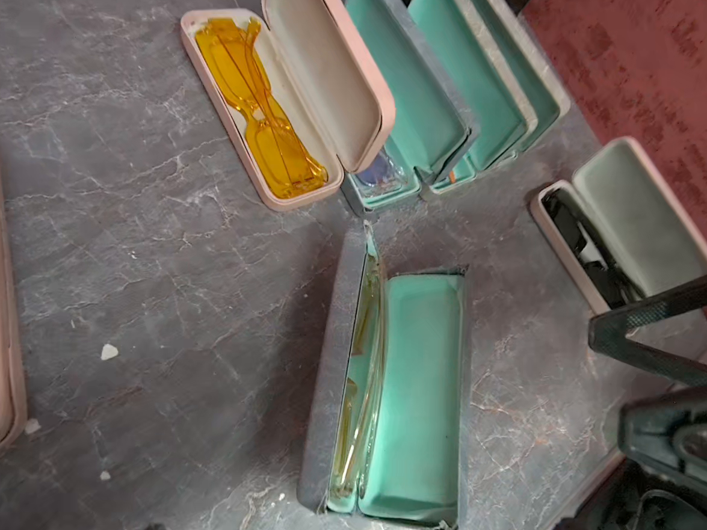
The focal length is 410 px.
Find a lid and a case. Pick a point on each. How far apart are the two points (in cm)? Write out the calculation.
Lid: pixel (436, 125), depth ≈ 32.8 cm
Case: pixel (328, 85), depth ≈ 31.4 cm
Offset in the image plane ≈ 8.9 cm
Depth offset = 32.8 − 31.4 = 1.4 cm
Straight-line distance = √(offset in the image plane² + depth offset²) = √(8.9² + 1.4²) = 9.0 cm
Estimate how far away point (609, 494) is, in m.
0.34
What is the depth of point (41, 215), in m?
0.24
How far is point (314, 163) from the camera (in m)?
0.32
